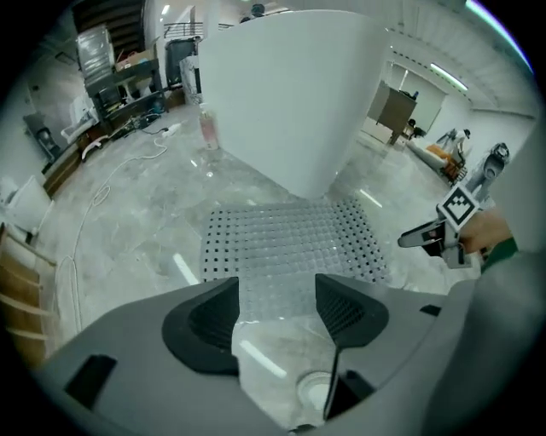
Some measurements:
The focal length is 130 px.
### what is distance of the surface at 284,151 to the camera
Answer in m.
Its depth is about 0.421 m.

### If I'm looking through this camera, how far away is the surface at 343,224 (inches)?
The surface at 343,224 sits about 18.2 in away.

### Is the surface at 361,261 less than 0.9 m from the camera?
yep

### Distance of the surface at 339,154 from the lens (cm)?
The depth is 37.0 cm.

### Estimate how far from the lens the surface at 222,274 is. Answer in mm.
Close to 321 mm.

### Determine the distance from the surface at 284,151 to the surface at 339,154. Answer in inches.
7.2 in or so.

